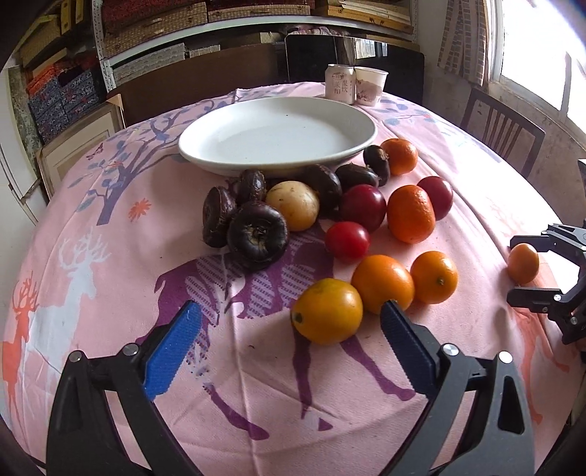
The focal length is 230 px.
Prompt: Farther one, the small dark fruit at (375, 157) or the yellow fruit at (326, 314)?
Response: The small dark fruit.

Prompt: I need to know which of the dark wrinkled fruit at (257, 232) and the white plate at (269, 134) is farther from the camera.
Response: The white plate.

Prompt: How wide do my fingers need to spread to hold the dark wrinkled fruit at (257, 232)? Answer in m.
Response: 0.041 m.

